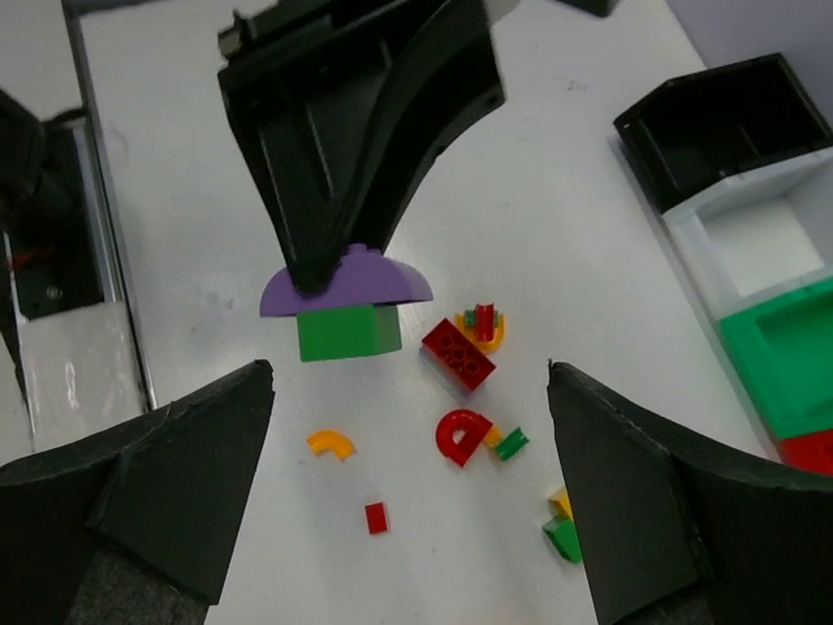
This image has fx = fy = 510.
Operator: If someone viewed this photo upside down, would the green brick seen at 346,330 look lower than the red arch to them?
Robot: yes
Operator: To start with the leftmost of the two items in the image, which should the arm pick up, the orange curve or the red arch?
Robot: the orange curve
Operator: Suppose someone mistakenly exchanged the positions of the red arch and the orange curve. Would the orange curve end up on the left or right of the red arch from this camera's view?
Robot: right
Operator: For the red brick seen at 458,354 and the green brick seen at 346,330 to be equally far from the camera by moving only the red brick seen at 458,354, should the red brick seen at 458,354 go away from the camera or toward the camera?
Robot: toward the camera
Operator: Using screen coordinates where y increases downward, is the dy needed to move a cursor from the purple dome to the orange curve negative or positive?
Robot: positive
